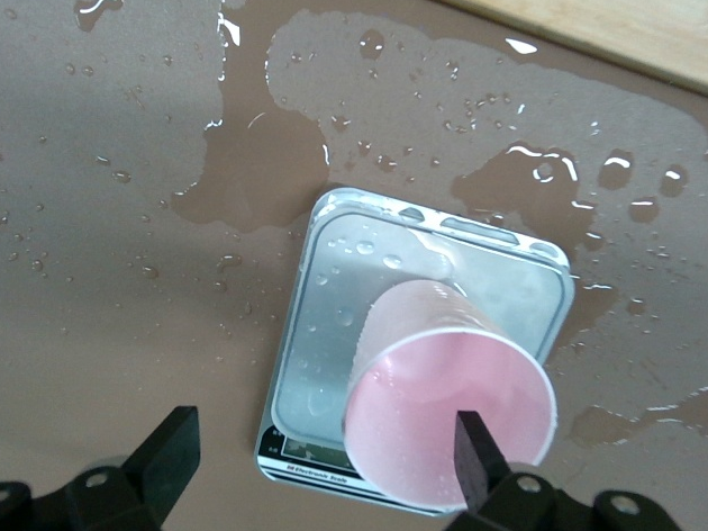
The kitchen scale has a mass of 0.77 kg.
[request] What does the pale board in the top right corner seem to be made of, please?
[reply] Wood
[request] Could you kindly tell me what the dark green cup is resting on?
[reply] The cup is pink, not dark green.
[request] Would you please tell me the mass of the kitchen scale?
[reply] The kitchen scale has a mass of 0.77 kg.
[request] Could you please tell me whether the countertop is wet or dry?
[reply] The countertop is wet, with puddles and droplets on it.
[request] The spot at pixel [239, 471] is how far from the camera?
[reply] 318 mm
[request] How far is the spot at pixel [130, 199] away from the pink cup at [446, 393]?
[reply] 210 mm
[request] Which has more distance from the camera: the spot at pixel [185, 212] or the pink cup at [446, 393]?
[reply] the spot at pixel [185, 212]
